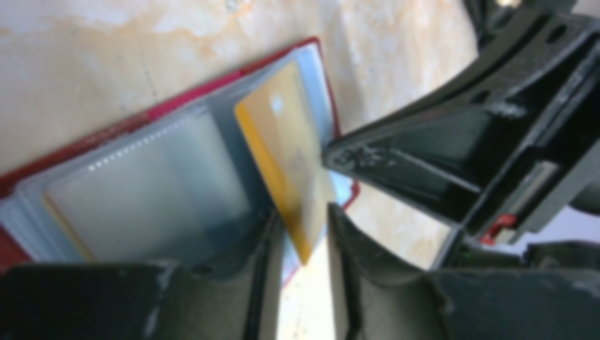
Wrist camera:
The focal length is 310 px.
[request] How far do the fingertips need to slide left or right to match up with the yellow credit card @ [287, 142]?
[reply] It comes to 0.8 cm to the left.
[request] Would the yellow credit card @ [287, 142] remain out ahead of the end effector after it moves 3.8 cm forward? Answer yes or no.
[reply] no
